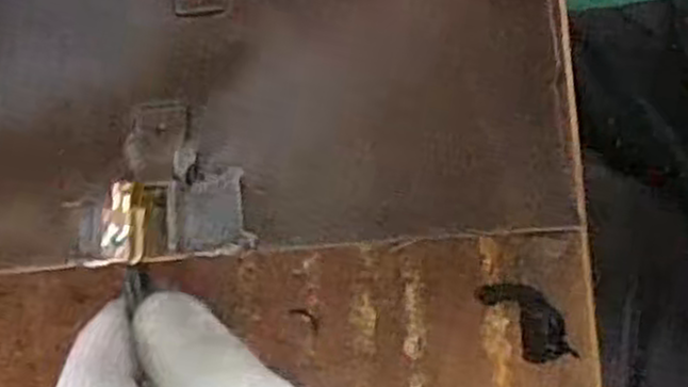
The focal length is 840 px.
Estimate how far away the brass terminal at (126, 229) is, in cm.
26.0
